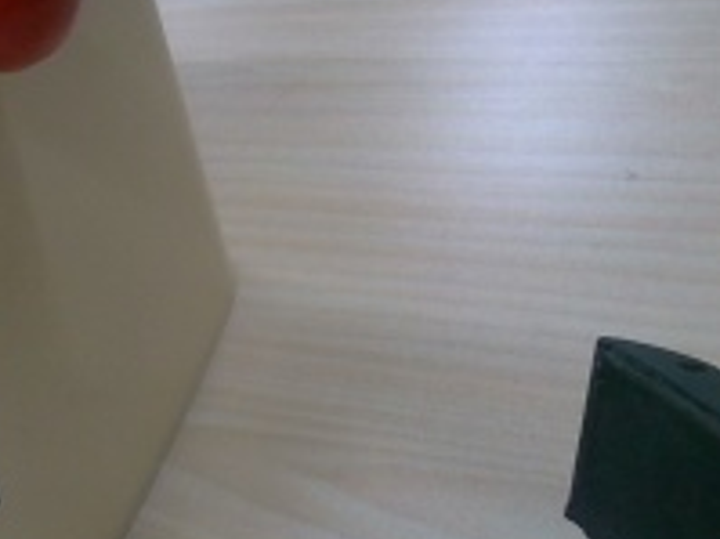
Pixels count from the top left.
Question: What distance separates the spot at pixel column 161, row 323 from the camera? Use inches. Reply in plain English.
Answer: The camera's distance to the spot at pixel column 161, row 323 comes out to 7.8 in.

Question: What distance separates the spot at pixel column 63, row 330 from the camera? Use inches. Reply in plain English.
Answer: The camera's distance to the spot at pixel column 63, row 330 comes out to 6.2 in.

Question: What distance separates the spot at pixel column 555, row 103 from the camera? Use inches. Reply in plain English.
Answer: The camera's distance to the spot at pixel column 555, row 103 comes out to 11.4 in.

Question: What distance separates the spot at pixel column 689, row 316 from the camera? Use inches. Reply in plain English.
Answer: The camera's distance to the spot at pixel column 689, row 316 comes out to 8.8 in.

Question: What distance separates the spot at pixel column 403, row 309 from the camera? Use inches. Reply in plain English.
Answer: The camera's distance to the spot at pixel column 403, row 309 comes out to 9.3 in.

